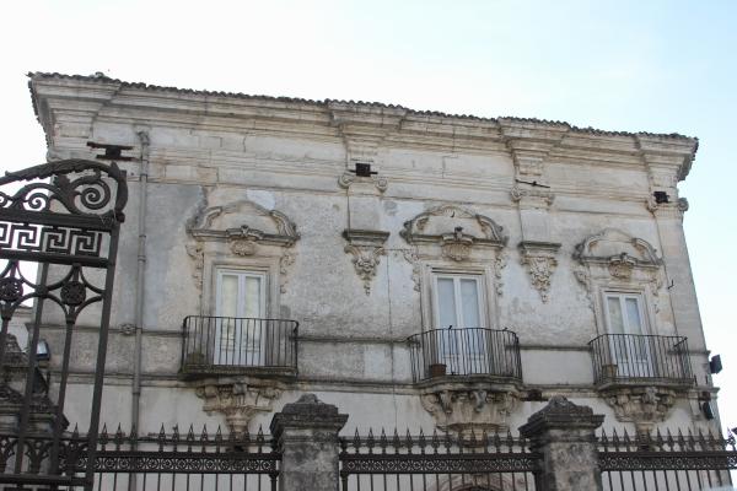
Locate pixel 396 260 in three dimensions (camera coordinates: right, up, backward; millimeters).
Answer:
(513, -285, -16906)

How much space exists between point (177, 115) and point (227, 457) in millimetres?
9675

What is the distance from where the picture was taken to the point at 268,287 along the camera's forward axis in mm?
16188

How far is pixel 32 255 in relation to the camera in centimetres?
814

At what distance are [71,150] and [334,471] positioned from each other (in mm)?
9764

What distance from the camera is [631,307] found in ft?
58.3

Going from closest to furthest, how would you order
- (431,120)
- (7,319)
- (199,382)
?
(7,319), (199,382), (431,120)

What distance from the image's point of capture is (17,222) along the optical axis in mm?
8281

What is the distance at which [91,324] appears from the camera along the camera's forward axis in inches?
595

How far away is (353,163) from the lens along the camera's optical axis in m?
17.5

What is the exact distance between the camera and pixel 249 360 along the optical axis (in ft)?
50.6

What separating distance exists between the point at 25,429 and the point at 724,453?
22.9 feet

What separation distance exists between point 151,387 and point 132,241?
2.63m

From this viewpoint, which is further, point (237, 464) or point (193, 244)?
point (193, 244)

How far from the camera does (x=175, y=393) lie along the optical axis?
15.1m

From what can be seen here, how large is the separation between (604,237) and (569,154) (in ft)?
6.19

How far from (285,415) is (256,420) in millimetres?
6548

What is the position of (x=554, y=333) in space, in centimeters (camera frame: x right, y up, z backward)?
(348, -164, -1703)

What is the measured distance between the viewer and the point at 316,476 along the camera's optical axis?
8.64 metres

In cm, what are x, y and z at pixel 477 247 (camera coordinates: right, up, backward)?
(206, -3, -1730)

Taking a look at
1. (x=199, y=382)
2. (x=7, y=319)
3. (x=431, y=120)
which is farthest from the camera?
(x=431, y=120)

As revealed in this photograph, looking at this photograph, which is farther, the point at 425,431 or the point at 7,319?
the point at 425,431
